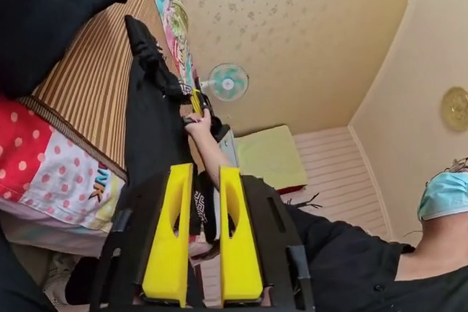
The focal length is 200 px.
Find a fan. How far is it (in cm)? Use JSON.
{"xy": [225, 81], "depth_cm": 170.2}
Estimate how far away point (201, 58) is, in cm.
174.3
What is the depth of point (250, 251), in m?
0.074
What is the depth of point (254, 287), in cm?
6.2
